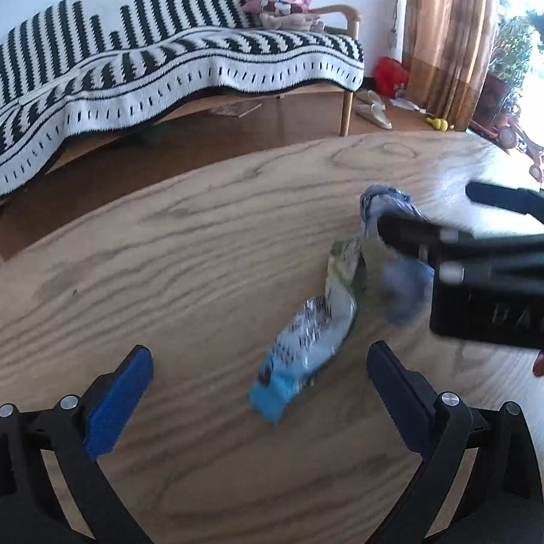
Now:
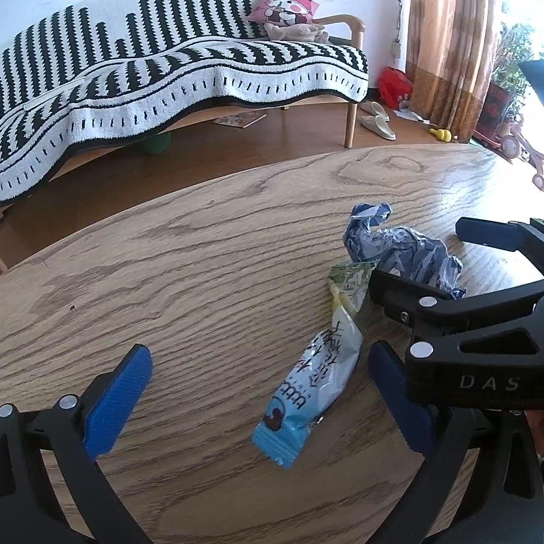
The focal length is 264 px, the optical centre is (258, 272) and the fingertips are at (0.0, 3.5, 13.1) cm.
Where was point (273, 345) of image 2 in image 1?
[271, 320]
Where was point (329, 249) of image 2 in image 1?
[325, 229]
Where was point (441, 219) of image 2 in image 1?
[432, 203]
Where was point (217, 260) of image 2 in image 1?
[216, 241]
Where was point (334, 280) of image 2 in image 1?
[332, 253]
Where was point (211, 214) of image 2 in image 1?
[209, 199]
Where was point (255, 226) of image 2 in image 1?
[252, 209]
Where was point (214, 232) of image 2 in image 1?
[213, 215]
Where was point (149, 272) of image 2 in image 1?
[150, 255]
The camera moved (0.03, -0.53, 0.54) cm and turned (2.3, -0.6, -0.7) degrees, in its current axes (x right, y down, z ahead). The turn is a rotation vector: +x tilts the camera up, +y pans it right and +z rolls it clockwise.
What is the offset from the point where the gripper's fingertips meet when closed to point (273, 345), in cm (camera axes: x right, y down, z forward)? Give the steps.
Same point in image 1: (271, 320)
Lens distortion: too large to triangulate
Depth ≈ 11.8 cm
Right of the camera = (x − centre x) × depth ÷ focal length = (273 − 258) × 11.8 ÷ 264 = 0.7 cm
Down from the camera = (y − centre y) × depth ÷ focal length = (345 − 272) × 11.8 ÷ 264 = 3.3 cm
From the fingertips = (right, down, depth) − fingertips = (0.7, 3.3, 11.8) − (0.0, 3.5, 13.1) = (0.7, -0.2, -1.3) cm
Between the fingers? yes
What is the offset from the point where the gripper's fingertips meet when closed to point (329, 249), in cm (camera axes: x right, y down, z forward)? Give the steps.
Same point in image 1: (325, 229)
Lens distortion: small
With the camera's turn undone = (325, 229) rotated by (-2.3, 0.6, 0.7) degrees = (328, 241)
Shift in y = 241 − 249 = -8 px, too small to triangulate
Depth ≈ 15.2 cm
Right of the camera ≈ 4.3 cm
Down from the camera ≈ -1.4 cm
From the fingertips = (right, down, depth) − fingertips = (4.3, -1.4, 15.2) − (0.0, 3.5, 13.1) = (4.3, -4.9, 2.1) cm
Between the fingers? no
